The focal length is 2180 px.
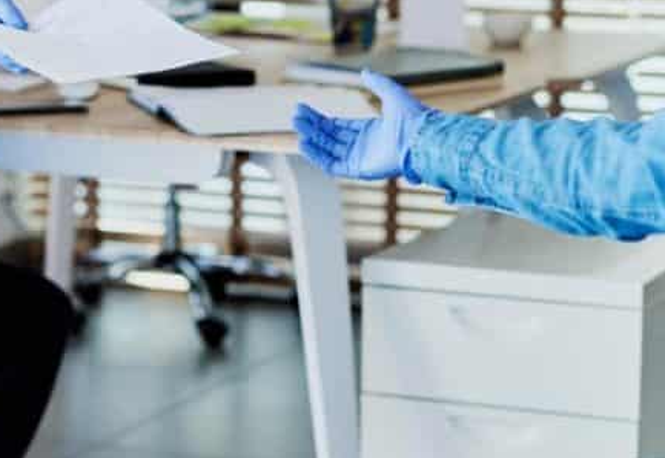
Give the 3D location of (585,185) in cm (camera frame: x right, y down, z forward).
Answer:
(21, -4, 185)

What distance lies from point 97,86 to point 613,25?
7.49ft

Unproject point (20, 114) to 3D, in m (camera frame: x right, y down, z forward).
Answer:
(-0.46, -0.17, 3.22)

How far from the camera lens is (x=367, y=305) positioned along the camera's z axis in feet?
10.4

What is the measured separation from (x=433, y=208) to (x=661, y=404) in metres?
2.47

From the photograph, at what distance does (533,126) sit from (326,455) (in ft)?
4.18

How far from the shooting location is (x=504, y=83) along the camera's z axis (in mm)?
3594

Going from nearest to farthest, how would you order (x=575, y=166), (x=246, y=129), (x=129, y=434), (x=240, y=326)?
(x=575, y=166), (x=246, y=129), (x=129, y=434), (x=240, y=326)

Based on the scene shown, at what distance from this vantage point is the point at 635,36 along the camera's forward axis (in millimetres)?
4415

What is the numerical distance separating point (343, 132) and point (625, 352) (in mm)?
964

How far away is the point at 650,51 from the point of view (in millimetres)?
4216

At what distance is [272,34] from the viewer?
4.12 metres

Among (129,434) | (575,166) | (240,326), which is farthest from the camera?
(240,326)

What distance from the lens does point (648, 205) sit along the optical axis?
5.97ft

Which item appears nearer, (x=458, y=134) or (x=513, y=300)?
(x=458, y=134)

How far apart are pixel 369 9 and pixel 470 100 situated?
1.99ft

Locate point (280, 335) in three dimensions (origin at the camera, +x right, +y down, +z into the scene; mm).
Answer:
(-126, 258, 5263)

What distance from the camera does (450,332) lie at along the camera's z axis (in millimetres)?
3117

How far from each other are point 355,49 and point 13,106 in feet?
2.81

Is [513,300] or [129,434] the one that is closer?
[513,300]

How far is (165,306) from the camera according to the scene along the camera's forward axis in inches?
219

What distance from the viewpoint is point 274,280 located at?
566cm

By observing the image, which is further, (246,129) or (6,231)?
(6,231)
